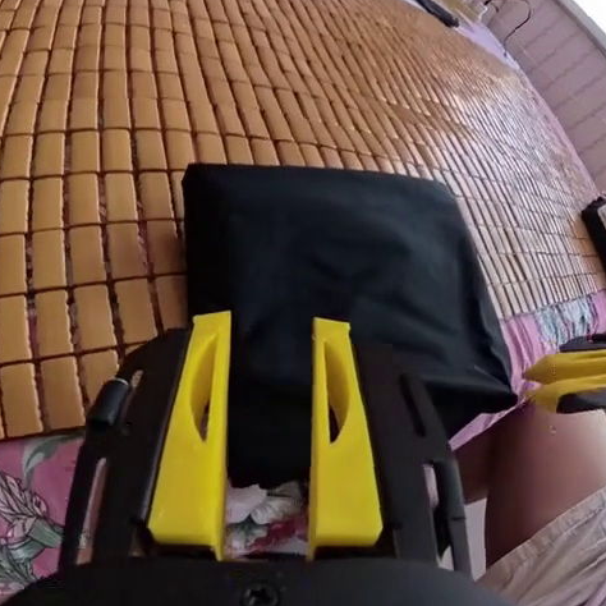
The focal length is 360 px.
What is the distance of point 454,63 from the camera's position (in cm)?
69.2

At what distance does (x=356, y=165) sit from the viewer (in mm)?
348

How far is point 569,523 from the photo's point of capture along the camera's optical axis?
0.285 meters

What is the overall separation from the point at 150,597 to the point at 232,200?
7.95 inches

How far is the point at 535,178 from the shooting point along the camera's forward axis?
25.49 inches

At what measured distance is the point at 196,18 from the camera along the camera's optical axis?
33.3 centimetres

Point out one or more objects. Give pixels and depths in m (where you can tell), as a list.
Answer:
- mat (102, 111): 0.233 m
- folded pants (340, 272)

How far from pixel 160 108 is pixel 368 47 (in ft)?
1.376

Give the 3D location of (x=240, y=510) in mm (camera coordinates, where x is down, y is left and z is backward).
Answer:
(128, 37, -198)

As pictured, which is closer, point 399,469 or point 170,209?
point 399,469

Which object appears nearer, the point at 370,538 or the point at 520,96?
the point at 370,538

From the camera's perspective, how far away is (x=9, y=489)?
13.7cm

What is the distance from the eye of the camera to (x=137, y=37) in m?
0.278

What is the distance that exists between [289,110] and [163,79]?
5.02 inches

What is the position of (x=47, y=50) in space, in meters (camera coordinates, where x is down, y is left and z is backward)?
(-0.238, 0.229, -0.230)

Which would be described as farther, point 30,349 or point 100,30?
point 100,30

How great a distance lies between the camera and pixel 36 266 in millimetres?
179

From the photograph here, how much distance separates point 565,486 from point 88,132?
612 mm
